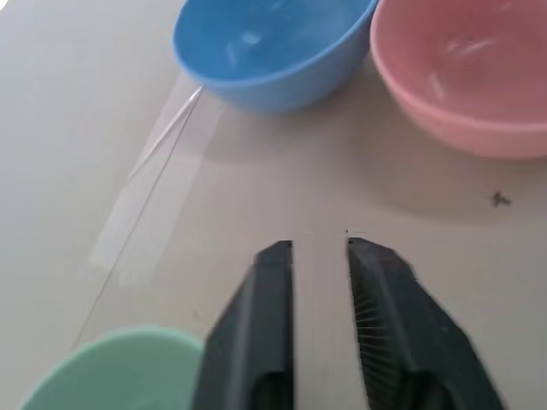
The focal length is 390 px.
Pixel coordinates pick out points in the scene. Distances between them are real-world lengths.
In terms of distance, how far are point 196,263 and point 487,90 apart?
0.201 m

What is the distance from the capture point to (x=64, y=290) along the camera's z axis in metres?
0.279

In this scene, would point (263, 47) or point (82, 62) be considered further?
point (82, 62)

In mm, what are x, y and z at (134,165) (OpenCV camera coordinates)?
(-110, -32, 313)

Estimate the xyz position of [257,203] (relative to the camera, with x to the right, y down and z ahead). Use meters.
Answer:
(-0.010, -0.001, 0.249)

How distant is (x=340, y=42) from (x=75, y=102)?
295mm

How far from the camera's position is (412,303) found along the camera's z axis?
0.067m

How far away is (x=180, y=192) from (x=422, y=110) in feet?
0.574

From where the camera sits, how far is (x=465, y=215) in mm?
195

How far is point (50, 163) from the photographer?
0.355m

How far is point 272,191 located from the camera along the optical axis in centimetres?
24.8

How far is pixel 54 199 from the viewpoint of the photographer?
12.99 inches

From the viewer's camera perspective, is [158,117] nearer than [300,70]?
No

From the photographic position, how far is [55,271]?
0.291 m

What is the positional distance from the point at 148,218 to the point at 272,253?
21.8 centimetres

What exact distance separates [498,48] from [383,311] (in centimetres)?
22.5

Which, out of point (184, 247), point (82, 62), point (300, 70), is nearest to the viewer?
point (300, 70)

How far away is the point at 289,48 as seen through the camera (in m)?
0.292

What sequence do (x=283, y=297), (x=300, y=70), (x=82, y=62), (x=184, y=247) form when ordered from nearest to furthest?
1. (x=283, y=297)
2. (x=300, y=70)
3. (x=184, y=247)
4. (x=82, y=62)

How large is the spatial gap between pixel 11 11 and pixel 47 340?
19.63 inches

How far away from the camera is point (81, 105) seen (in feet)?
1.240

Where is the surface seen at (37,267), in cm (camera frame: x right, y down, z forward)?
(-18.2, 4.9, 30.1)

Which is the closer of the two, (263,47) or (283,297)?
(283,297)
